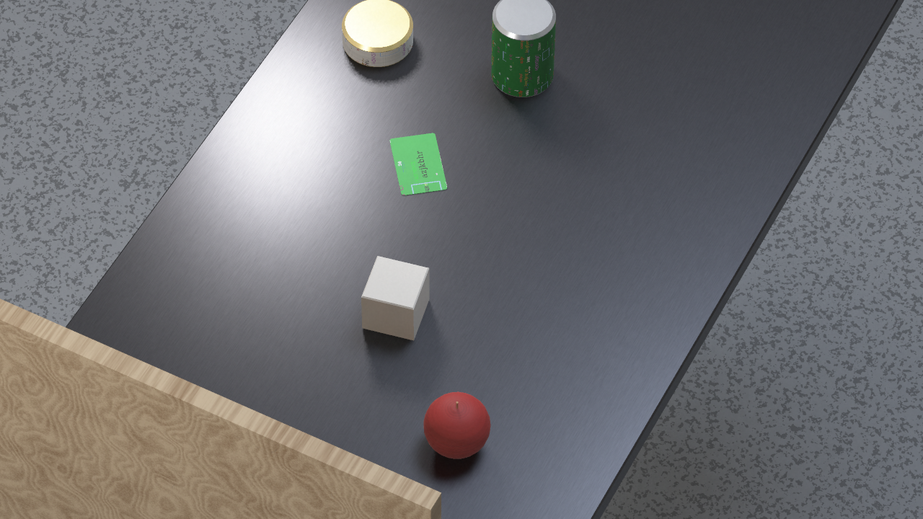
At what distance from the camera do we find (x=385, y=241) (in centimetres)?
364.4

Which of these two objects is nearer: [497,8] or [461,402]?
[461,402]

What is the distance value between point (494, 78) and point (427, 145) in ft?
0.40

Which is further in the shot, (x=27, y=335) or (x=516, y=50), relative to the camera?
(x=516, y=50)

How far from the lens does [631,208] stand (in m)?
3.67

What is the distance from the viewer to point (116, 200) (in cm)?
486.3

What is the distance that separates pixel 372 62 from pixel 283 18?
131.9 centimetres

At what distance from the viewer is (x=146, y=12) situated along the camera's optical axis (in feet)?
16.72

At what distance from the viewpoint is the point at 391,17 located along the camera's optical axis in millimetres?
3805

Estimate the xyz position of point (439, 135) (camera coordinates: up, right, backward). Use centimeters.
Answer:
(14.6, -2.6, -374.0)

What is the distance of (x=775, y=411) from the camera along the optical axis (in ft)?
15.19

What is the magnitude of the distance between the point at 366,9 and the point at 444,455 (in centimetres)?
63.8

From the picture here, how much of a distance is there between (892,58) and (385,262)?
5.611 feet

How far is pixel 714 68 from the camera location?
380.5 cm

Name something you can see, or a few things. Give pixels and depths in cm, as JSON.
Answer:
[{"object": "cube", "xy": [395, 298], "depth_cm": 352.0}]

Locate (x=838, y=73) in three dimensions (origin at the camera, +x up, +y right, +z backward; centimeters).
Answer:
(22.1, 44.9, -380.1)

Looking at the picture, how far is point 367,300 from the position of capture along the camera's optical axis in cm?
352.4

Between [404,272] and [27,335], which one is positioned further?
[404,272]
